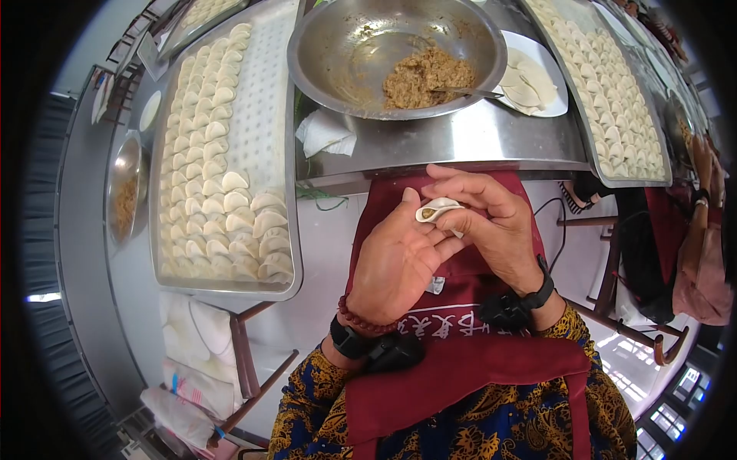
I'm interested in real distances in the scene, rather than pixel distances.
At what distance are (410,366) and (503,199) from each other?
182 millimetres

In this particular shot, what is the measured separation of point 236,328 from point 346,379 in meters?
0.50

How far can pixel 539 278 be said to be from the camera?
20.7 cm

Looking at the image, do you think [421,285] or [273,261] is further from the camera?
[273,261]

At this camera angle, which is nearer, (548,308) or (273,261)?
(548,308)

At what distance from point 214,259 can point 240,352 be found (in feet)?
1.41

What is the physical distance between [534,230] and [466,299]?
21.1 cm

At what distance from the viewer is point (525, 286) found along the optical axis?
0.21 metres

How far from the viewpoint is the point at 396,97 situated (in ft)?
0.96

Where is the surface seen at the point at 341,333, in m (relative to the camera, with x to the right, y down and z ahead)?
(-0.039, 0.102, 0.220)

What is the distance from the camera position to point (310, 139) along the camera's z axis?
292mm

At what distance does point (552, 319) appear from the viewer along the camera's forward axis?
0.711 ft

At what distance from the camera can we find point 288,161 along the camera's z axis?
258 millimetres

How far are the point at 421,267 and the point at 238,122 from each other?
37.2 cm

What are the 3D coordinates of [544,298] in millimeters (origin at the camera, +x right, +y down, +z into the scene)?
(184, 74, 210)

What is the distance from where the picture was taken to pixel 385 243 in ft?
0.67

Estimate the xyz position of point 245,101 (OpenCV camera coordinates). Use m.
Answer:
(-0.237, -0.230, 0.317)

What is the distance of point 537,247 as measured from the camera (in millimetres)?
344

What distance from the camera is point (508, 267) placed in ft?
0.67

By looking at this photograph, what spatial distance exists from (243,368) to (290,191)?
2.101 ft
